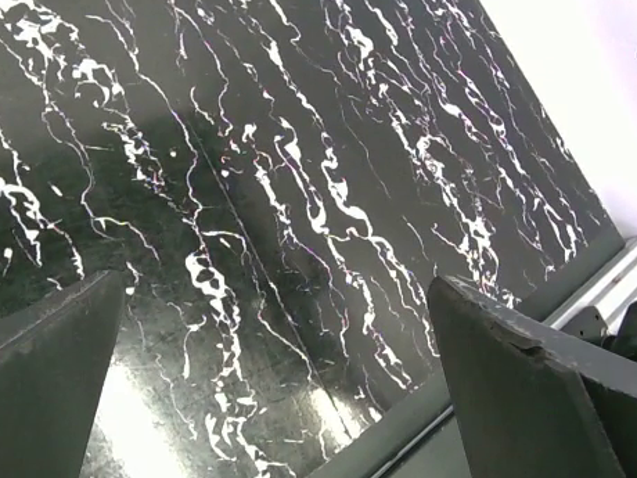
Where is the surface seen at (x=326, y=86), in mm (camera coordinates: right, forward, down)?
(7, 572, -163)

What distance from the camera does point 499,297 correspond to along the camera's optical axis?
1.995 feet

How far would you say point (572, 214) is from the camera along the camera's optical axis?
725 mm

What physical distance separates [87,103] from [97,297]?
356 millimetres

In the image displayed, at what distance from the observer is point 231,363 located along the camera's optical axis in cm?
43.1

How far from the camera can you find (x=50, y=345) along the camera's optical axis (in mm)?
103

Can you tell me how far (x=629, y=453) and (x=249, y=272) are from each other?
0.405 metres

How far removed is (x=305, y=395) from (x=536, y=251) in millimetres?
362

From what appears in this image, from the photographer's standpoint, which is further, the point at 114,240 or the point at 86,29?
the point at 86,29

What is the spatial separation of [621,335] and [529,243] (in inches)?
6.42

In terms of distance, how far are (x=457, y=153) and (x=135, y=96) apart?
1.233 feet

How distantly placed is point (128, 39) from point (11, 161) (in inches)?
6.19

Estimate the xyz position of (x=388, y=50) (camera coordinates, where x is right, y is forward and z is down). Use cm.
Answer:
(8.2, 64.1, -22.4)

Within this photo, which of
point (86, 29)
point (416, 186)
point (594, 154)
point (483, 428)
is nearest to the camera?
point (483, 428)

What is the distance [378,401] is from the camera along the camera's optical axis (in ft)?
1.610

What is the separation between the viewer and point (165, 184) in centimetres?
44.6

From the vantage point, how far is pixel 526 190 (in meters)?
0.692

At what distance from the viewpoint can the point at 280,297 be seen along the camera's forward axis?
1.546 ft

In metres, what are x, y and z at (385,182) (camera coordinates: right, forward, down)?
(0.070, 0.574, -0.060)

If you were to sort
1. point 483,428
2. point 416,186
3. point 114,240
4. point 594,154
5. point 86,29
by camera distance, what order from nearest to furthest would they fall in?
point 483,428 < point 114,240 < point 86,29 < point 416,186 < point 594,154

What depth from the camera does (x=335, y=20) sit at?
61.1 cm

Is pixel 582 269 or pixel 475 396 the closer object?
pixel 475 396

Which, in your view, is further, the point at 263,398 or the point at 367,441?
the point at 367,441
